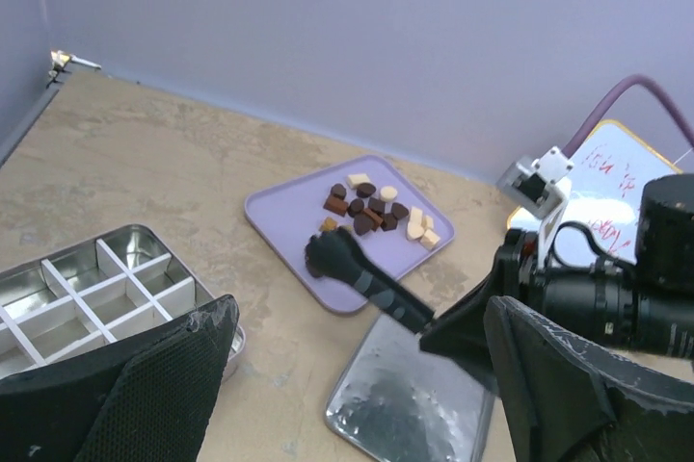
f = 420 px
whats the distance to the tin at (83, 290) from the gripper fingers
34.7 centimeters.
